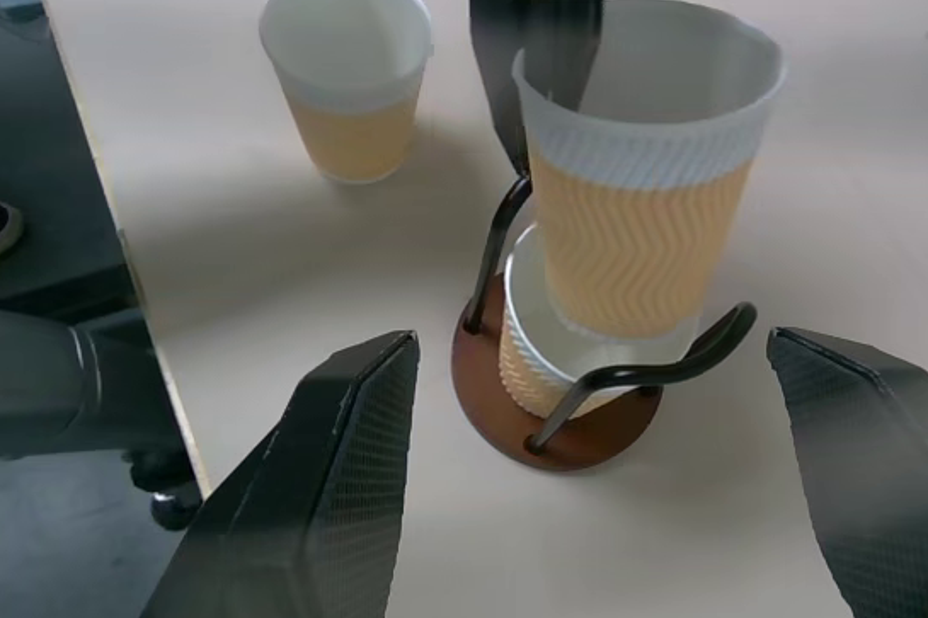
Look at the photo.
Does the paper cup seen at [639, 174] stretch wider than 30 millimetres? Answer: Yes
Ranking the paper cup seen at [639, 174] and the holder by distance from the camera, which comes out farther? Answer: It's the holder.
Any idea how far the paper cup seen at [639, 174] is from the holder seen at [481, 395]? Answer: Estimated: 176 millimetres.
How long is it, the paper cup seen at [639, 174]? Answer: About 102 millimetres, I think.
